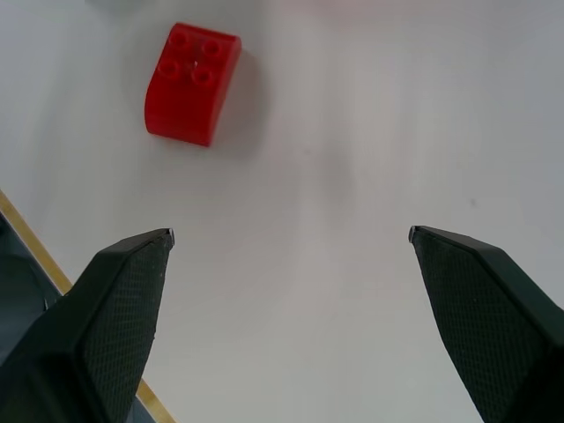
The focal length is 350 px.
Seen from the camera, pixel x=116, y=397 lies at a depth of 0.06 m.
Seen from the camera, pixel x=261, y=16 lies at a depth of 0.20 m.
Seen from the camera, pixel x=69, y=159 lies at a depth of 0.17 m.
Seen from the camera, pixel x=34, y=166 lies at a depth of 0.17 m.
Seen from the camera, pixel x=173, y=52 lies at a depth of 0.16 m.
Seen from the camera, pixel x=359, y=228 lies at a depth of 0.18 m.
